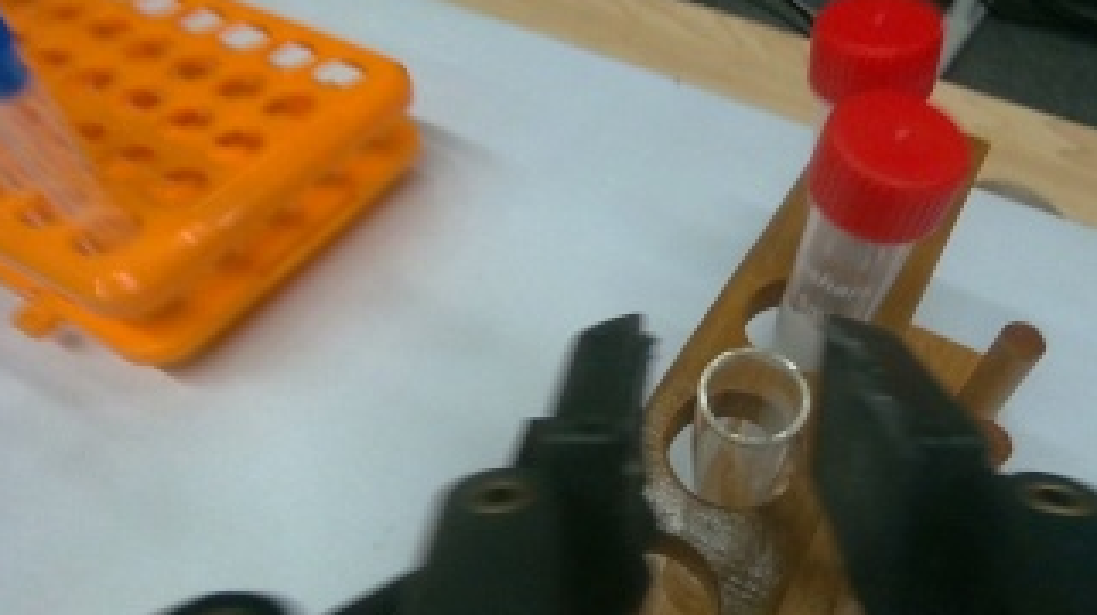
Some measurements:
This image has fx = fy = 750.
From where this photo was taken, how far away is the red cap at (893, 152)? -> 4 inches.
